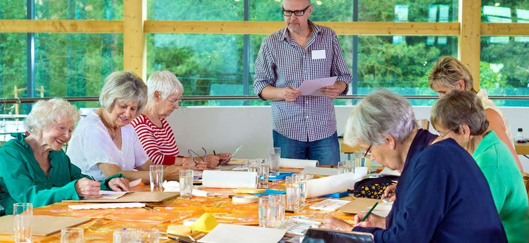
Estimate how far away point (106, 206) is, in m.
2.51
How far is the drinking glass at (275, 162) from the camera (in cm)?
360.5
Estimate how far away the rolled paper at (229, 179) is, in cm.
307.4
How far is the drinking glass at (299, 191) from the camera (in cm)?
262.5
